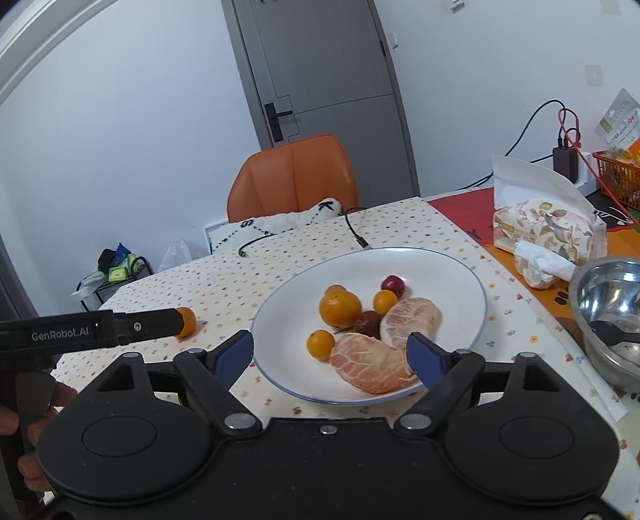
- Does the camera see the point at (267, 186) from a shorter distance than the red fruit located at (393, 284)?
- no
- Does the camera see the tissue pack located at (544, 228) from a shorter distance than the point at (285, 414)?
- no
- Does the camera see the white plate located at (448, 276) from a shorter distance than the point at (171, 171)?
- yes
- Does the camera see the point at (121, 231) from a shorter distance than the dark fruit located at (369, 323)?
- no
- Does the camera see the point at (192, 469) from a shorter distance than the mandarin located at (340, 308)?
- yes
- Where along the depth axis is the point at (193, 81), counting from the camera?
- 1.390 metres
